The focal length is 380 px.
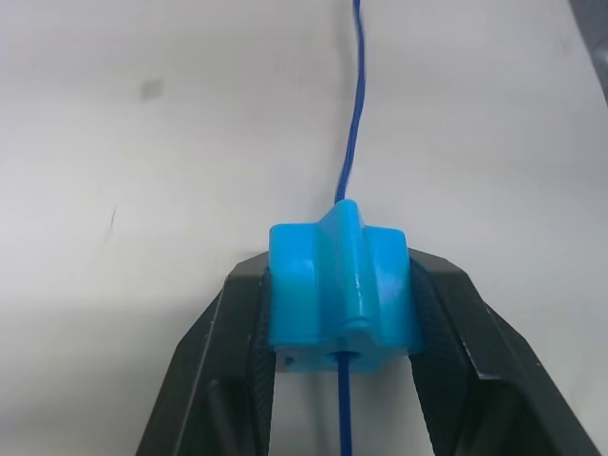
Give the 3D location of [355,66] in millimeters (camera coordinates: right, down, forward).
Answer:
(20, -59, 137)

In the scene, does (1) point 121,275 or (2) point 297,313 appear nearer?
(2) point 297,313

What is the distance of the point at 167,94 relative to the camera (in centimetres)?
12.7

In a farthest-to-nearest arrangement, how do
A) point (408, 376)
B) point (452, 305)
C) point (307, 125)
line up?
point (307, 125) > point (408, 376) > point (452, 305)

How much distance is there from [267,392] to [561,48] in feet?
0.581

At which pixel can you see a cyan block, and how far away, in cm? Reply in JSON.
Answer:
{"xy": [342, 297], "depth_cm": 7.0}

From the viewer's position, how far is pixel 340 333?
7.0 centimetres

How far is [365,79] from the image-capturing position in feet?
0.442

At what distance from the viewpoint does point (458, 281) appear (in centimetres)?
7.3

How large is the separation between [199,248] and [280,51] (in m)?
0.082

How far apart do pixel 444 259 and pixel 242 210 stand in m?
0.058

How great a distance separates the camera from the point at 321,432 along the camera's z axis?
85 millimetres

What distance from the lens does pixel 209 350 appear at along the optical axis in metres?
0.062

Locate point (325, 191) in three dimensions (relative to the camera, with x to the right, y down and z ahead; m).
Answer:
(0.007, -0.011, 0.115)

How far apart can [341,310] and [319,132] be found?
0.071 m

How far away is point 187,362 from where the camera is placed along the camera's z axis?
0.063 meters

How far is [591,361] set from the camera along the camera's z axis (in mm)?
101

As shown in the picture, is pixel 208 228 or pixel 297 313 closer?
pixel 297 313
